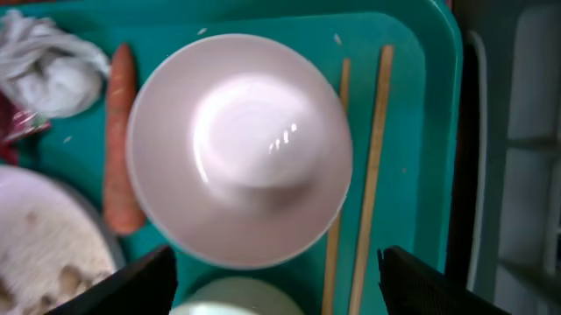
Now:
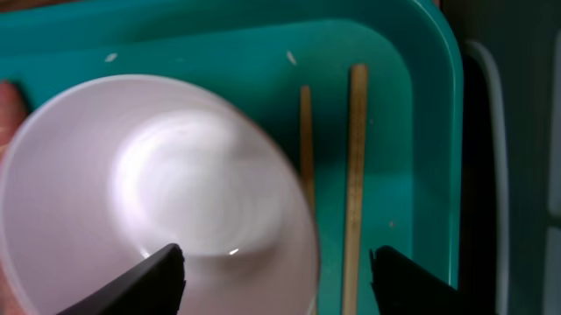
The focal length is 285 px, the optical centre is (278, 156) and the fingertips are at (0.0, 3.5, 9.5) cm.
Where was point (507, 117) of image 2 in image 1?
[488, 81]
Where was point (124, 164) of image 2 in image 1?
[201, 111]
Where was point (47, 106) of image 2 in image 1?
[169, 59]
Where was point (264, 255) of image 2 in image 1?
[300, 190]
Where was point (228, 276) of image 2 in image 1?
[268, 204]
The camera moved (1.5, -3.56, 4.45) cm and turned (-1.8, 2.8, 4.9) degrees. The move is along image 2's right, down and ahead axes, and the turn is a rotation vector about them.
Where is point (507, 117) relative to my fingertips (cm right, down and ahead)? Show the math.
Same point in image 1: (488, 81)
Lens distortion: small
Corrected for the turn = (488, 81) rotated by (1.8, -2.8, -4.9) degrees = (462, 57)
Disparity in y = 57 - 117 = -60 px
Pixels from centre = 57 - 156 = -99 px
Depth = (focal length * move down - pixels from centre * move ahead) / disparity = (285 * (-3.56) - (-99) * 4.45) / (-60) = (-1014.6 - (-440.55)) / (-60) = -574.05 / (-60) = 9.6 cm
Right of the camera = (x - centre x) * depth / focal length = (507 - 278) * 9.6 / 285 = 7.7 cm
Down from the camera = (y - centre y) * depth / focal length = (117 - 156) * 9.6 / 285 = -1.3 cm
Offset = (right, down, depth) - fingertips = (7.7, -1.3, 9.6) - (0.0, 3.5, 9.5) = (7.7, -4.8, 0.1) cm
Would closing now pinch that exact spot? no
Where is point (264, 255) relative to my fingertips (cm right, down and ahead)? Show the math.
Same point in image 1: (300, 190)
Lens distortion: small
Corrected for the turn = (300, 190) rotated by (1.8, -2.8, -4.9) degrees = (288, 179)
Disparity in y = 179 - 255 = -76 px
Pixels from centre = 179 - 156 = 23 px
Depth = (focal length * move down - pixels from centre * move ahead) / disparity = (285 * (-3.56) - 23 * 4.45) / (-76) = (-1014.6 - 102.35) / (-76) = -1116.95 / (-76) = 14.7 cm
Right of the camera = (x - centre x) * depth / focal length = (264 - 278) * 14.7 / 285 = -0.7 cm
Down from the camera = (y - centre y) * depth / focal length = (255 - 156) * 14.7 / 285 = 5.1 cm
Offset = (right, down, depth) - fingertips = (-0.7, 5.1, 14.7) - (0.0, 3.5, 9.5) = (-0.7, 1.6, 5.2) cm
Would closing now pinch that exact spot? no
